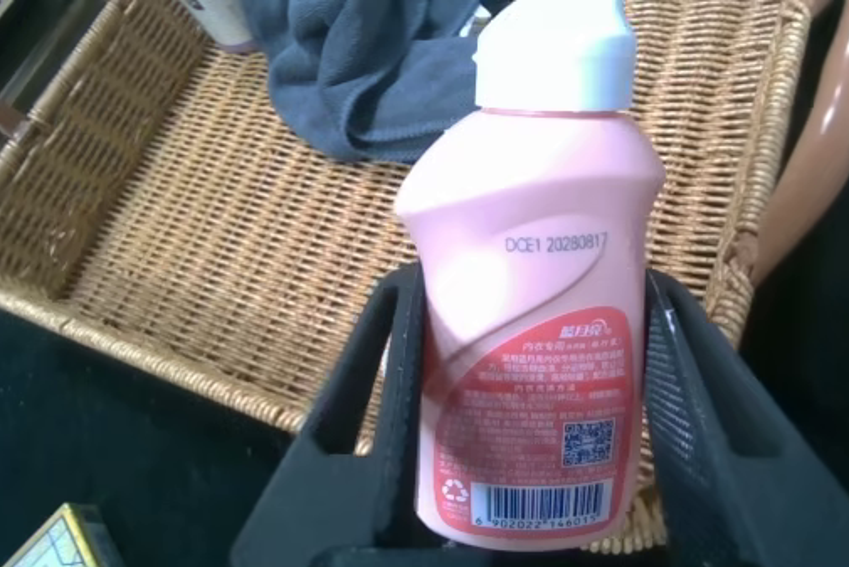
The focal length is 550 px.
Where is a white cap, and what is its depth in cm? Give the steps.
Position in the image: (555, 59)
Opposite edges: (476, 56), (634, 56)
Size in pixels = 634 - 476 = 158 px
Real size ≈ 2.8 cm
Distance from the camera = focal length × real size / size in pixels = 550 × 2.8 / 158 = 9.7 cm
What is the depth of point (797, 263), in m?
0.23
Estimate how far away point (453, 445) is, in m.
0.11
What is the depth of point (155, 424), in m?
0.30
